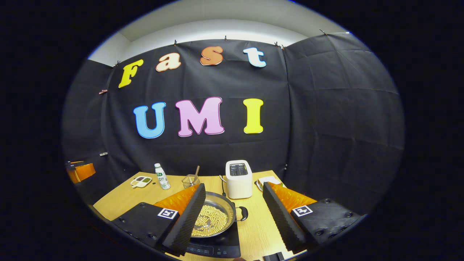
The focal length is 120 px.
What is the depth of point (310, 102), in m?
0.765
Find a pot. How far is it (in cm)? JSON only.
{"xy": [215, 198], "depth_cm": 40.1}
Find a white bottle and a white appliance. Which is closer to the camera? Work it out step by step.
White bottle: at (165, 184), depth ≈ 58.7 cm
White appliance: at (239, 175), depth ≈ 50.9 cm
Compare the depths: 50.9 < 58.7
Closer to the camera: white appliance
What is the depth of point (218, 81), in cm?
87.2
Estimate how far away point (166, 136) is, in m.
0.854
